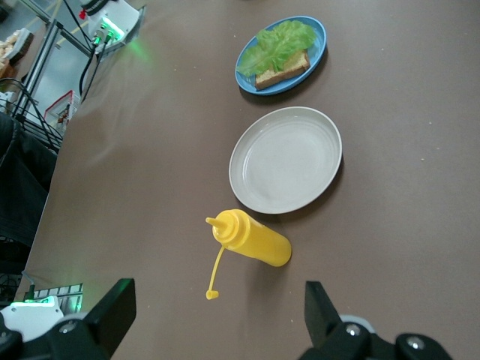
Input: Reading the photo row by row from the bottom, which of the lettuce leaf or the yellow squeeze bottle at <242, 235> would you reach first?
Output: the yellow squeeze bottle
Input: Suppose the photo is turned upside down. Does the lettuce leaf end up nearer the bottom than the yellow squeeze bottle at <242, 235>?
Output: yes
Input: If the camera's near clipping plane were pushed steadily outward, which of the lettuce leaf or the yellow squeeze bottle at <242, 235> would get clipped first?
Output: the yellow squeeze bottle
